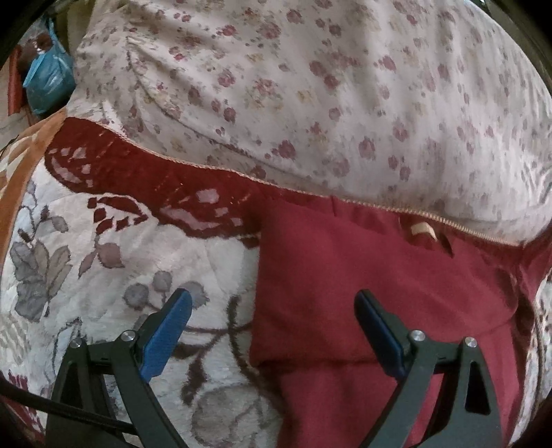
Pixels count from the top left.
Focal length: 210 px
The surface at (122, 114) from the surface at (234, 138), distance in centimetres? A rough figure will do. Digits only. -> 25
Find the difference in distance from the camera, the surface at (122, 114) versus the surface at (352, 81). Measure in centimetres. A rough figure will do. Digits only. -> 5
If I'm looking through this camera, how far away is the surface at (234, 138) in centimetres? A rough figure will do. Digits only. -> 28
